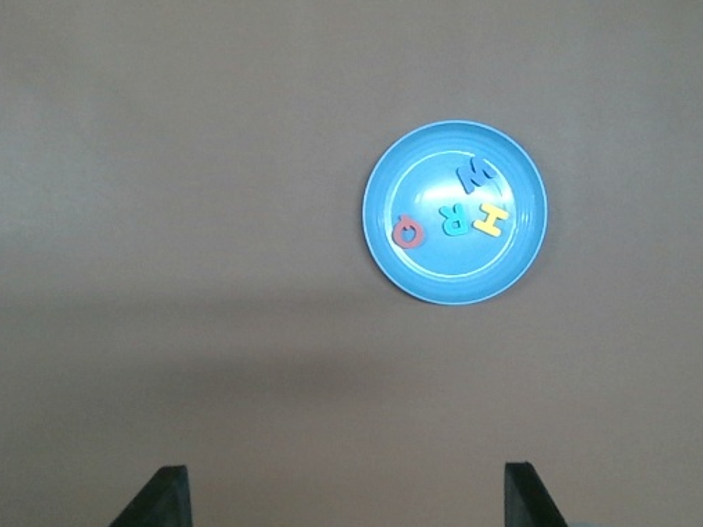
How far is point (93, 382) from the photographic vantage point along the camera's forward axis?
2.094ft

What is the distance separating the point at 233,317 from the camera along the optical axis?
618 millimetres

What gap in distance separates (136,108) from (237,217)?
0.164m

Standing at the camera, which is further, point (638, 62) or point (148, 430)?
point (148, 430)

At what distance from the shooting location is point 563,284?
0.584m

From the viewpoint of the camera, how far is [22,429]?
25.58 inches

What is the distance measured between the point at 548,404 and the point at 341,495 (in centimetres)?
26.4

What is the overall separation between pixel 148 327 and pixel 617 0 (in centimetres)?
63.1

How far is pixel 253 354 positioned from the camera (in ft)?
2.034

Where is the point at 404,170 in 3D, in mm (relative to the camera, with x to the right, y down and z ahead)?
(58, -100, 582)

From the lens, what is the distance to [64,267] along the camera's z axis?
0.631 m

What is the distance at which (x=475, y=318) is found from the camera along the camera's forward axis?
1.953 ft

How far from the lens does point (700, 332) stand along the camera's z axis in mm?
575

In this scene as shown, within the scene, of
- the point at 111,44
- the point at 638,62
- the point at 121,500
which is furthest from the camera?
the point at 121,500

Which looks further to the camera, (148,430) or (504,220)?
(148,430)

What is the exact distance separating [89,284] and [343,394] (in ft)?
1.045

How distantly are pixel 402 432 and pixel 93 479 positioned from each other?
0.373 m

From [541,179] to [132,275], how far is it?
0.473 metres

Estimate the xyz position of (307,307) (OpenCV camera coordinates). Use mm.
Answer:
(-49, 50, 611)

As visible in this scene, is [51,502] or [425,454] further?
[51,502]

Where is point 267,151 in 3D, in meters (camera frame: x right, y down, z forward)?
(-0.092, -0.124, 0.601)

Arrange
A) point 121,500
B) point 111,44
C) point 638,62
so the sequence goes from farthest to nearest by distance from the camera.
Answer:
1. point 121,500
2. point 111,44
3. point 638,62

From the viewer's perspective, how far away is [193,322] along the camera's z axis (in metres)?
0.623
